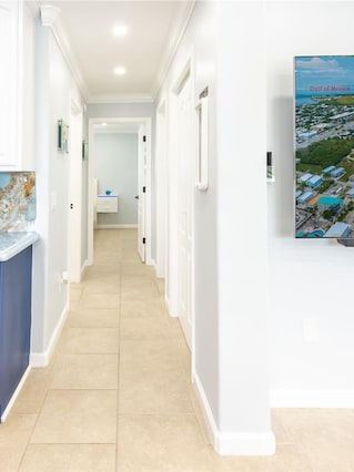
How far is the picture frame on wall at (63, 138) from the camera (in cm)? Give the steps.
Edges: (62, 120), (62, 152)
Real size ≈ 27.0 cm
Size in the image = 152 - 120 = 32 px
Focal length ≈ 370 px
Depth = focal length · real size / size in the image = 370 · 27.0 / 32 = 312.2 cm
